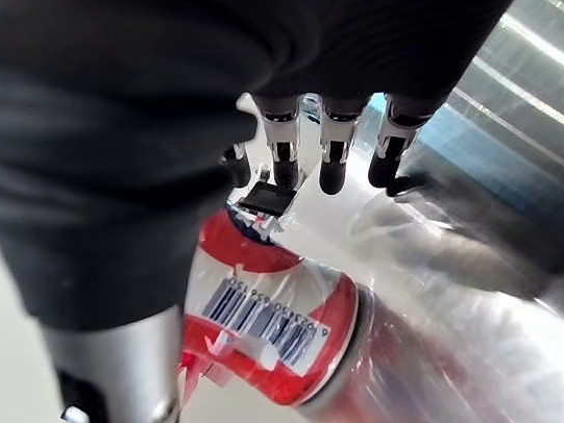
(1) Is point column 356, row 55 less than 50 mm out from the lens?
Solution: no
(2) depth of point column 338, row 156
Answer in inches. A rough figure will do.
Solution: around 7 in
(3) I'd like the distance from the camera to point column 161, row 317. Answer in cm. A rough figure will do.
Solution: around 7 cm
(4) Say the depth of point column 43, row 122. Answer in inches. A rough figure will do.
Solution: around 2 in
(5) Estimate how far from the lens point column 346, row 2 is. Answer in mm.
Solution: around 63 mm
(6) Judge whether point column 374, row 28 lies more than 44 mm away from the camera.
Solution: yes
